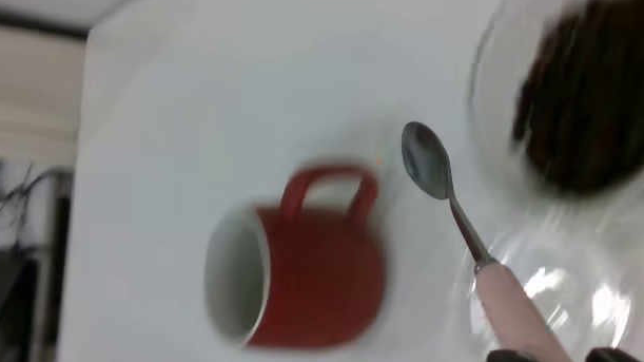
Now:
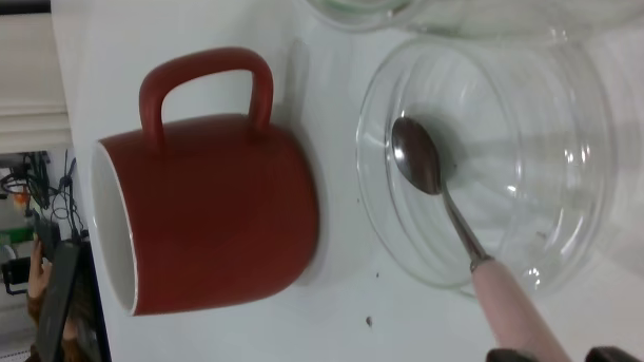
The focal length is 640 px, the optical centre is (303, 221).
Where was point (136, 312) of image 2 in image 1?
[242, 348]
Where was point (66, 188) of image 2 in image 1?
[21, 199]
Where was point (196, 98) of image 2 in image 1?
[266, 177]
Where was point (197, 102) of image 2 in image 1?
[266, 181]
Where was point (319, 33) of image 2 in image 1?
hidden
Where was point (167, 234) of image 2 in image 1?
[289, 295]
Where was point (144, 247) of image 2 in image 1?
[273, 301]
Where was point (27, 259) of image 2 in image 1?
out of view
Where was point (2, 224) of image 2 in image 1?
out of view
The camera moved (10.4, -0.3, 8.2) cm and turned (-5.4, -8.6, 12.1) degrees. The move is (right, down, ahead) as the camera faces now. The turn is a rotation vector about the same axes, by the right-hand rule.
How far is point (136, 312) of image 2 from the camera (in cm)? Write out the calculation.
Match in image 1: (242, 348)
Lens distortion: small
Without the rotation = (242, 348) rotated by (5.4, 8.6, -12.1) degrees = (359, 286)
Shift in x = 359 - 136 = 223 px
Pixels from centre = 359 - 303 = 56 px
Depth = (focal length * move right - pixels from centre * move ahead) / shift = (640 * 10.4 - 56 * 8.2) / 223 = (6656 - 459.2) / 223 = 6196.8 / 223 = 27.8 cm
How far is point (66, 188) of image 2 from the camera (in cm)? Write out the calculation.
Match in image 1: (21, 199)
Lens distortion: small
Without the rotation = (21, 199) rotated by (5.4, 8.6, -12.1) degrees = (123, 188)
Shift in x = 123 - 66 = 57 px
Pixels from centre = 123 - 303 = -180 px
Depth = (focal length * move right - pixels from centre * move ahead) / shift = (640 * 10.4 - (-180) * 8.2) / 57 = (6656 - (-1476)) / 57 = 8132 / 57 = 142.7 cm
